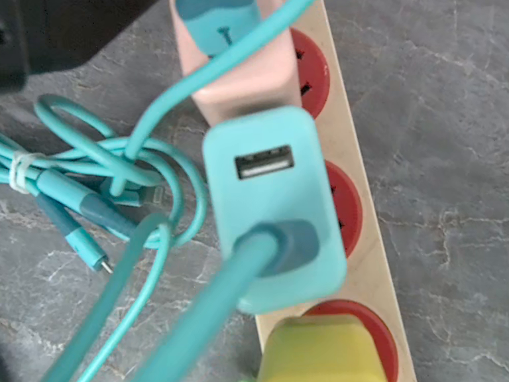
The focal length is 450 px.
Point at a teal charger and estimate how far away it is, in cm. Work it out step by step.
Pixel: (264, 155)
Opposite edges: (215, 223), (331, 197)
Span in the image = √((331 − 215)² + (223 − 197)²) = 119 px
True span ≈ 2.7 cm
Distance from the camera = focal length × true span / span in the image = 450 × 2.7 / 119 = 10.2 cm
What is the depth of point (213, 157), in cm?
10.2
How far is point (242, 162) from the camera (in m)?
0.102
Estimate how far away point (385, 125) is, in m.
0.189
